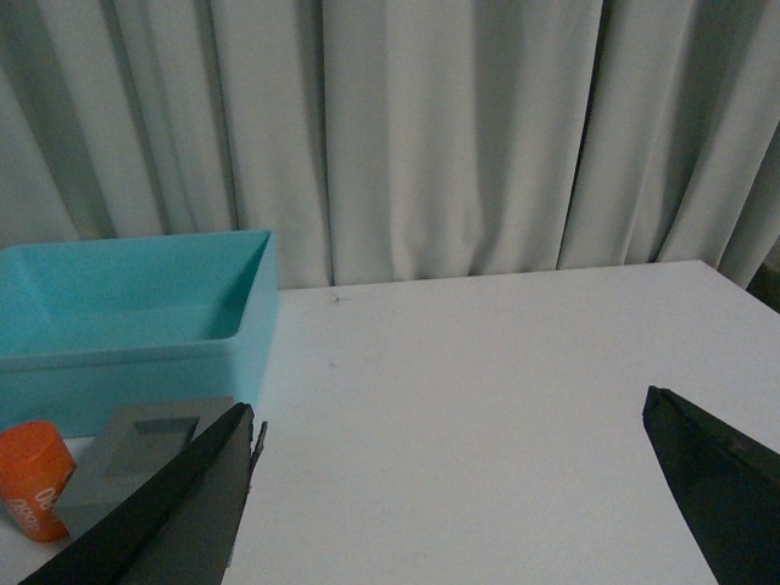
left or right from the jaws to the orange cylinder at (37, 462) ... left
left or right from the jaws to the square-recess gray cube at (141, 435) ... left
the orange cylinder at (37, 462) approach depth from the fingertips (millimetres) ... 156
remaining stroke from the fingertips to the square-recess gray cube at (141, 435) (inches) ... 7
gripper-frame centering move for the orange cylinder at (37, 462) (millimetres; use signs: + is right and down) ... (-255, 197)
